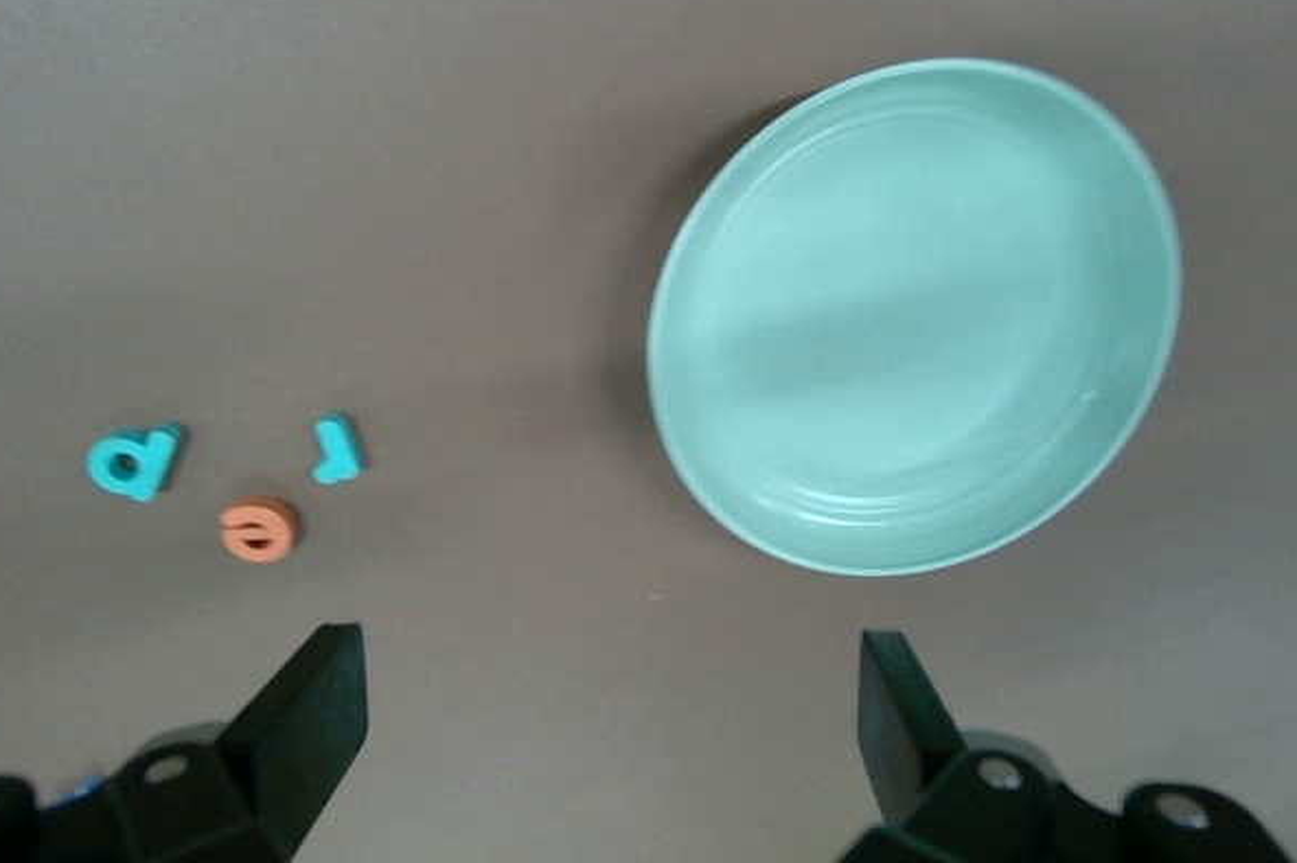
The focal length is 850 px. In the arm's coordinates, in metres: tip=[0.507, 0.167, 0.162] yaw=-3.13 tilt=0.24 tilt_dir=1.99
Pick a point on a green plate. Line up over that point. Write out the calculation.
Green plate: at (921, 288)
Spot straight below the gripper: (598, 352)
Error right in the picture ≈ 0.123 m
Error up in the picture ≈ 0.022 m
Picture right, in the arm's axes = (cos(yaw), sin(yaw)) = (cos(-3.13), sin(-3.13)) = (-1.000, -0.012)
Picture up, in the arm's axes = (-sin(yaw), cos(yaw)) = (0.012, -1.000)
Move = error right · picture right + error up · picture up = 0.123 · (-1.000, -0.012) + 0.022 · (0.012, -1.000) = (-0.123, -0.023) m
Goal = tip + move = (0.507, 0.167) + (-0.123, -0.023) = (0.384, 0.144) m
Distance to move = √((-0.123)² + (-0.023)²) = 0.125 m
Lined up before moving (within 0.02 m)? 0.125 ≥ 0.02, so no
